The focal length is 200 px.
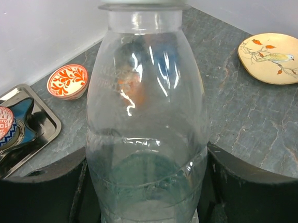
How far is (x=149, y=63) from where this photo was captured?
0.074m

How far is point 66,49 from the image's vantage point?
0.687m

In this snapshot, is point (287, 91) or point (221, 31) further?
point (221, 31)

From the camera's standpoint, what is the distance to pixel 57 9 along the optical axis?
0.597 metres

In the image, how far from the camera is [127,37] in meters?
0.074

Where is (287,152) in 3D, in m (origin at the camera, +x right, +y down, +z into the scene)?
(0.303, 0.092, 0.433)

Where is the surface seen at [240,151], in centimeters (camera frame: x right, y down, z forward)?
(20.6, 9.1, 44.8)

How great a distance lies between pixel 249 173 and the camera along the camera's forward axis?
7.5cm

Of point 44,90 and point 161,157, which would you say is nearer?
point 161,157

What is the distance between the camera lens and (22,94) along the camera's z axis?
2.054 feet

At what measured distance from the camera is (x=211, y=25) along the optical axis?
69.4 cm

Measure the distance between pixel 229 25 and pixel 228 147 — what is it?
0.450m

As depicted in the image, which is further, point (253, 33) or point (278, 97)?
point (253, 33)

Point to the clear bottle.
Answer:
(146, 114)

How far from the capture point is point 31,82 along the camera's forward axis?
0.656 m

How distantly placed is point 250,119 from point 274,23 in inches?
13.86

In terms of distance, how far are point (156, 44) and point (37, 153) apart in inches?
21.15

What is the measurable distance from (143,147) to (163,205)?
0.026m
